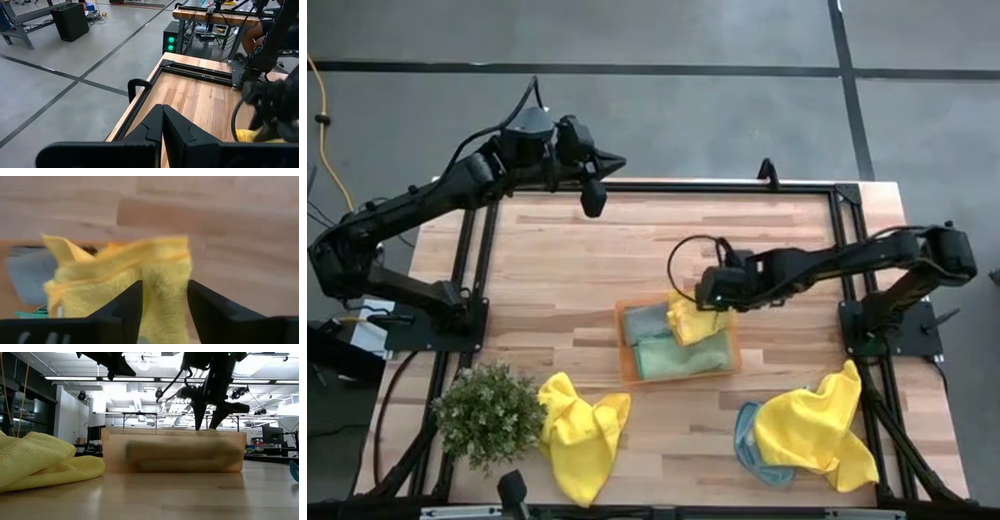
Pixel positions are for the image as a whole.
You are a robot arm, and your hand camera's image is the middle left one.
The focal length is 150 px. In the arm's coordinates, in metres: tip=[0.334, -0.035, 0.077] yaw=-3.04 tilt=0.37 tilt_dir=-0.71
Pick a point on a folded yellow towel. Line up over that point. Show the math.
Folded yellow towel: at (116, 277)
Going straight down, the gripper lands at: (165, 286)
Gap right in the picture ≈ -0.034 m
Gap up in the picture ≈ 0.006 m
Picture right, in the arm's axes = (cos(yaw), sin(yaw)) = (cos(-3.04), sin(-3.04)) = (-0.995, -0.101)
Picture up, in the arm's axes = (-sin(yaw), cos(yaw)) = (0.101, -0.995)
Move = gap right × picture right + gap up × picture up = -0.034 × (-0.995, -0.101) + 0.006 × (0.101, -0.995) = (0.034, -0.003) m
Goal = tip + move = (0.334, -0.035) + (0.034, -0.003) = (0.368, -0.038) m
Distance to move = √(0.034² + (-0.003)²) = 0.034 m
Lined up to begin with (within 0.02 m)? 0.034 ≥ 0.02, so no
